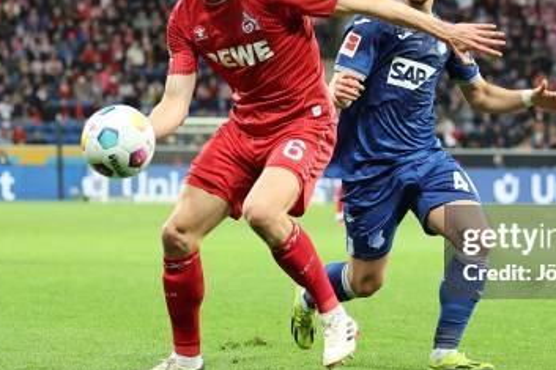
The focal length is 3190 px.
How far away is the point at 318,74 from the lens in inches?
673

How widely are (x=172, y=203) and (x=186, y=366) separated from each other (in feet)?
165

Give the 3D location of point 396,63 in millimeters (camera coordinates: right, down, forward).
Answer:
(685, -704, 18466)

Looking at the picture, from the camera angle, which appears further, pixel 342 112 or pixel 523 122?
pixel 523 122

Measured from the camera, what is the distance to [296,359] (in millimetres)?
18752

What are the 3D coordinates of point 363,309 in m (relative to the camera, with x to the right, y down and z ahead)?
(0.71, 1.05, 26.77)

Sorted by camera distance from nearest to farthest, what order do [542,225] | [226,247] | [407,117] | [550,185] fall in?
1. [407,117]
2. [542,225]
3. [226,247]
4. [550,185]

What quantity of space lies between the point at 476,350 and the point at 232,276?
13.1 metres

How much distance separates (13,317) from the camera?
2409cm

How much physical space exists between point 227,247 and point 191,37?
26.6 meters

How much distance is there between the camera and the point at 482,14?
7829cm

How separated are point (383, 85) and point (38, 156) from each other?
162 ft

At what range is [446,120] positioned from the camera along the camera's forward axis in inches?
2731

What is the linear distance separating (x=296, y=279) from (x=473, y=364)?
1.30m

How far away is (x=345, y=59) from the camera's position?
18207 mm

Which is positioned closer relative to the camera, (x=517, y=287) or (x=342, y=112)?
(x=342, y=112)

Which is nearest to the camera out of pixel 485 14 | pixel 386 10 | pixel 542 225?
pixel 386 10

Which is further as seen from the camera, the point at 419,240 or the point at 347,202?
the point at 419,240

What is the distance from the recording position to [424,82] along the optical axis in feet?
60.9

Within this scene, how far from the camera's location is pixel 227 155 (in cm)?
1676

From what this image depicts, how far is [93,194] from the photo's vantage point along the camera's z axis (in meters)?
68.8

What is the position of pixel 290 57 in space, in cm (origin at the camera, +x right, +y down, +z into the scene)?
(7, -67, 1673)

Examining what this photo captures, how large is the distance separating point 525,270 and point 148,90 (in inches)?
1852
